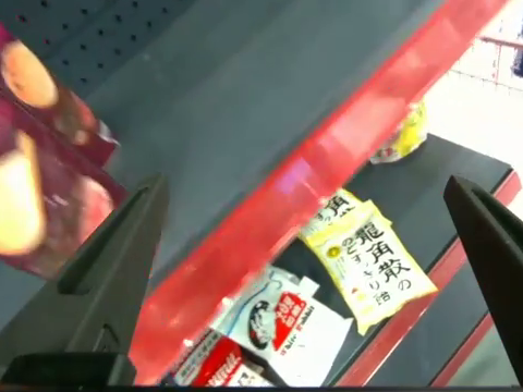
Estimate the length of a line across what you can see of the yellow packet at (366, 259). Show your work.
Physical size ≈ 16.8 cm
Edges: (345, 224), (397, 310)
Apparent size = √((397 − 345)² + (310 − 224)²) = 100 px
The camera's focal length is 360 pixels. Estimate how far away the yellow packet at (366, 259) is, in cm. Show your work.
Depth = focal length × physical size ÷ apparent size = 360 × 16.8 ÷ 100 = 60.5 cm
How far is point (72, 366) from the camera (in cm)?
6.4
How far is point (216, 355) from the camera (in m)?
0.577
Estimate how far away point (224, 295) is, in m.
0.225
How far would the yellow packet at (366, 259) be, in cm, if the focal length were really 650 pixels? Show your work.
Depth = focal length × physical size ÷ apparent size = 650 × 16.8 ÷ 100 = 109.2 cm
